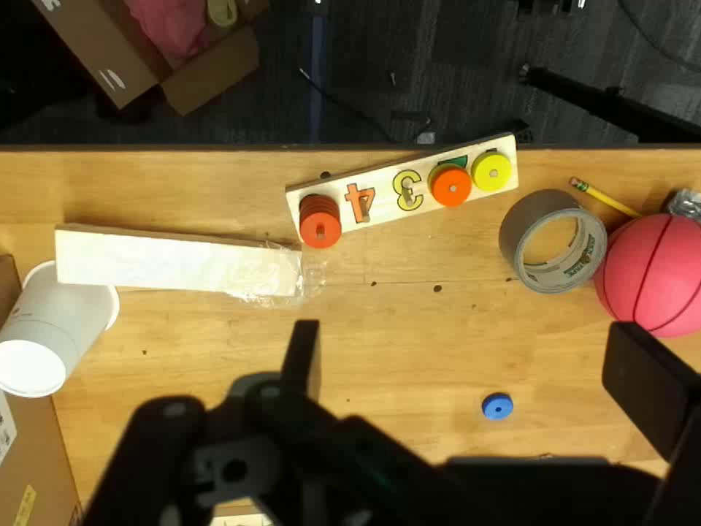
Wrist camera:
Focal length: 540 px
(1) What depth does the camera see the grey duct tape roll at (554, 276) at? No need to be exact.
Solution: 21 inches.
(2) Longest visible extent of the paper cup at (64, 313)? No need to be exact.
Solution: 4 inches end to end.
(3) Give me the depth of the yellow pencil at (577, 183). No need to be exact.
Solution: The depth is 21 inches.
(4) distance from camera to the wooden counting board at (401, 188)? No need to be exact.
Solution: Maybe 20 inches.
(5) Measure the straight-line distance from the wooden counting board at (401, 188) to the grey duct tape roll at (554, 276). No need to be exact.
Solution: Around 7 inches.
